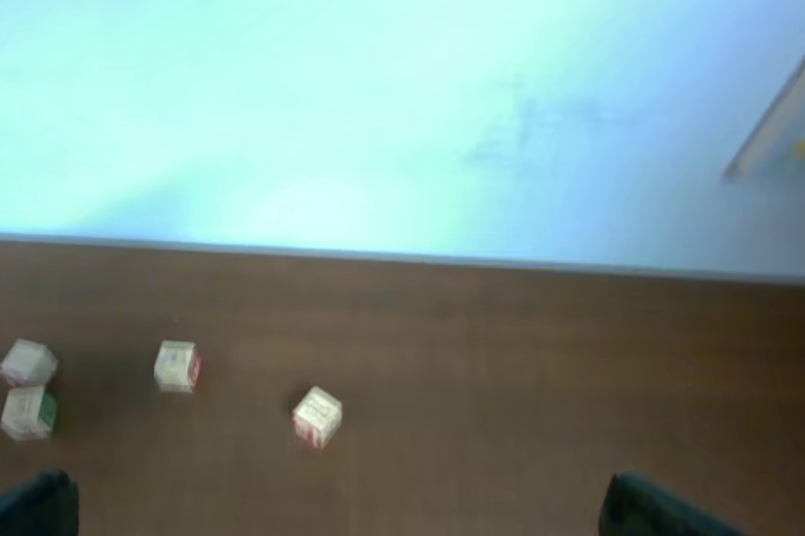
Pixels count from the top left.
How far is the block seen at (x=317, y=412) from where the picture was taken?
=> 45.6 cm
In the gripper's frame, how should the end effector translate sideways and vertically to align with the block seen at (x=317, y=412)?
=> 1.8 cm left, then 20.4 cm down
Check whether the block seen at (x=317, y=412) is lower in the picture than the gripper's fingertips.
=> no
